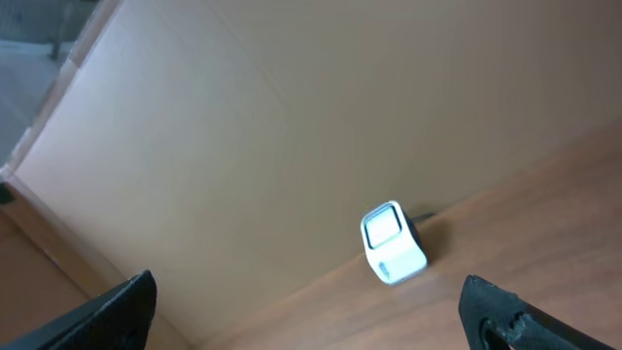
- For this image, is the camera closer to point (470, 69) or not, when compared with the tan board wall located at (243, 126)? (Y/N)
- Y
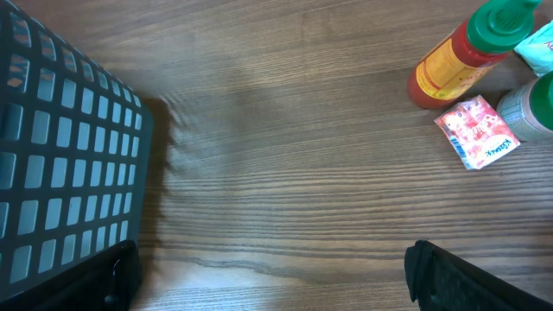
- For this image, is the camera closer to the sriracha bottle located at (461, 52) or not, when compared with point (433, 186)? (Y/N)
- Y
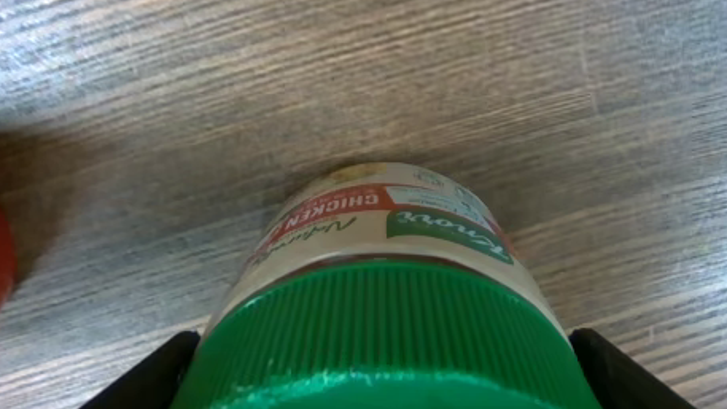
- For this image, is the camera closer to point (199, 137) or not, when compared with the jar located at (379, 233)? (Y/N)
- N
